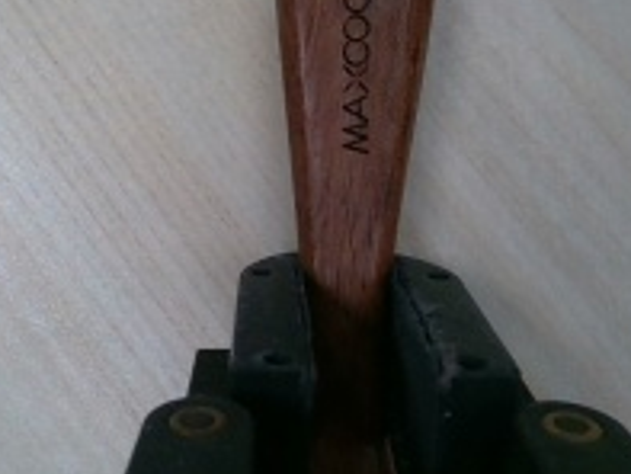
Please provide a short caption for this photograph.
A brown wooden handle with dark lettering lies between the black jaws of a gripper above a pale, wood-grained surface.

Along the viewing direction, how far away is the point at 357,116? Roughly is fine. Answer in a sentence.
The range from the camera to the point at 357,116 is 85 millimetres.

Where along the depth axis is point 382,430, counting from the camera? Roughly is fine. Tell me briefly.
Point 382,430 has a depth from the camera of 90 millimetres.

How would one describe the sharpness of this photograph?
Soft and slightly blurry

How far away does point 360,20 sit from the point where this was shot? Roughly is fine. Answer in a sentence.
Relative to the camera, point 360,20 sits at a depth of 84 millimetres.

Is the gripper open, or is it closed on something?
Closed on a wooden handle

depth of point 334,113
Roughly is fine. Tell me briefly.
The z-distance from the camera to point 334,113 is 85 millimetres.

